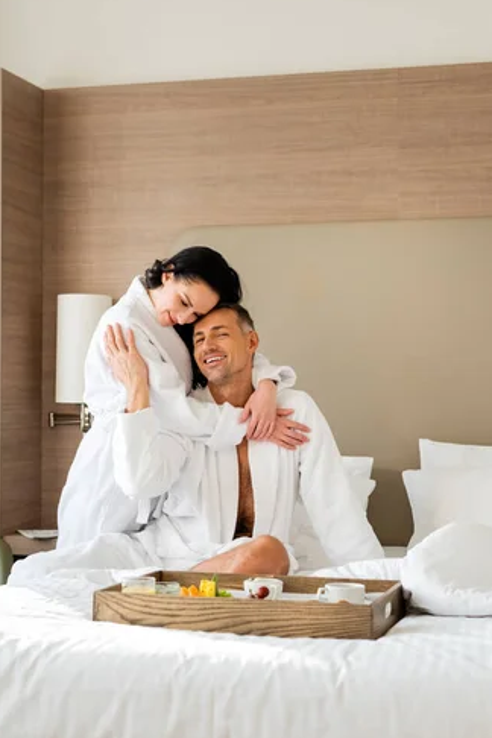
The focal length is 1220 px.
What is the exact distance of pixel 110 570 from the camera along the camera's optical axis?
2804 millimetres

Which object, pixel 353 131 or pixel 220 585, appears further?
pixel 353 131

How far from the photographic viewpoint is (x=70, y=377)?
4378mm

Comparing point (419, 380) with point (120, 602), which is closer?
point (120, 602)

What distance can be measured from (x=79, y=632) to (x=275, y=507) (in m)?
1.31

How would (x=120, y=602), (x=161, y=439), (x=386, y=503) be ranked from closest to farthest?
(x=120, y=602) → (x=161, y=439) → (x=386, y=503)

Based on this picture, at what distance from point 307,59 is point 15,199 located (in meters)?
1.17

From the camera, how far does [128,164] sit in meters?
4.54

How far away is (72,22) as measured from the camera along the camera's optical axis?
465 centimetres

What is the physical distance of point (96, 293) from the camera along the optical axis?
4.57m

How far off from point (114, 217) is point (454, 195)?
4.15ft

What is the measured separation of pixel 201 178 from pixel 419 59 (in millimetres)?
887

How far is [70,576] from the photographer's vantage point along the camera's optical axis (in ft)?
8.72

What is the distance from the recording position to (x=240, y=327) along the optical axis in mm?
3478

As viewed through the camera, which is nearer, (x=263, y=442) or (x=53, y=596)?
(x=53, y=596)

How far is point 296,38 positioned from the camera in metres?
4.41

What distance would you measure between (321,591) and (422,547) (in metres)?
0.24

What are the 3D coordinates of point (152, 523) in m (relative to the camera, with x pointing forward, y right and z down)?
(3.34, -0.26, 0.42)

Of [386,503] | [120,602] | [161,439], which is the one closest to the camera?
[120,602]

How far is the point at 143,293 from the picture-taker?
11.6ft

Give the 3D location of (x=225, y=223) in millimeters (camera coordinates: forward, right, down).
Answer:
(4423, -74, -527)

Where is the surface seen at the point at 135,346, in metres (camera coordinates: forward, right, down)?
(3.39, -0.31, -0.06)

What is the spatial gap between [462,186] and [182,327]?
124 cm
